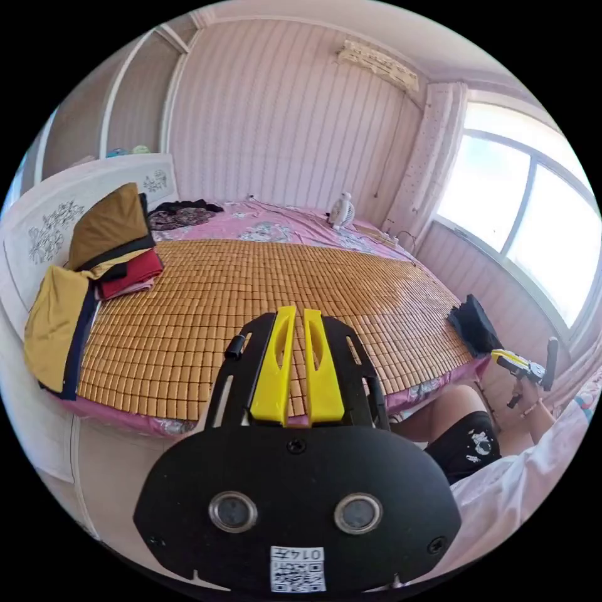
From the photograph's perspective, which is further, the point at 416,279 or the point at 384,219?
the point at 384,219

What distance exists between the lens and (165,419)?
10.42 inches

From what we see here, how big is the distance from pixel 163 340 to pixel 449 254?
7.808ft

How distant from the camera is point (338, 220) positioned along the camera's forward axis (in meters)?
1.401

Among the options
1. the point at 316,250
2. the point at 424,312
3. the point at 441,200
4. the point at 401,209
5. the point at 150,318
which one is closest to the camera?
the point at 150,318

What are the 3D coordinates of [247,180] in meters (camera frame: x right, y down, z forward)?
(-0.624, -1.441, 1.649)

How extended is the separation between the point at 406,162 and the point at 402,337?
100.68 inches

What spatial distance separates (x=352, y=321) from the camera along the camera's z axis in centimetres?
60.1

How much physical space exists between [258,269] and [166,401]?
593 millimetres

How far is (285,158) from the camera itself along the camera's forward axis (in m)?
1.553

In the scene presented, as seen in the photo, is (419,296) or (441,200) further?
(441,200)

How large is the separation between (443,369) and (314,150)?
7.485ft

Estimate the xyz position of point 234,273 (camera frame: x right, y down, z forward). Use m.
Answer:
(-0.274, -0.134, 0.675)

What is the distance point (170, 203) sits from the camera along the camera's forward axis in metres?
1.114

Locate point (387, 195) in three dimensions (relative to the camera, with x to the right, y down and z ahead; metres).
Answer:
(1.200, -1.562, 2.011)

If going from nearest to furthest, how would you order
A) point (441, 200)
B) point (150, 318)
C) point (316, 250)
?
1. point (150, 318)
2. point (316, 250)
3. point (441, 200)

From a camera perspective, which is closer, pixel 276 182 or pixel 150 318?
pixel 150 318

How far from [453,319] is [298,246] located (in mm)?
960

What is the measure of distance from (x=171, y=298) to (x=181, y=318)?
12.4cm

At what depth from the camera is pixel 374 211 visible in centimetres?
217.8

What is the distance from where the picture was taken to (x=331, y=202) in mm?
2026

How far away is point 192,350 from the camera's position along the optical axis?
1.295 feet

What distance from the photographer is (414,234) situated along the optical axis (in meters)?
1.759
